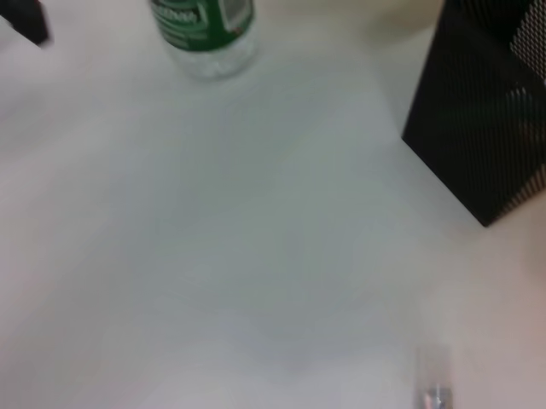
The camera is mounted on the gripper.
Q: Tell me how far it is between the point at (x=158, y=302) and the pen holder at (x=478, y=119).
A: 18.5 cm
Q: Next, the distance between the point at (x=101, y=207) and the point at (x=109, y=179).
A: 1.9 cm
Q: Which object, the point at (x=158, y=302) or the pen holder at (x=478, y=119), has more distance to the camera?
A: the point at (x=158, y=302)
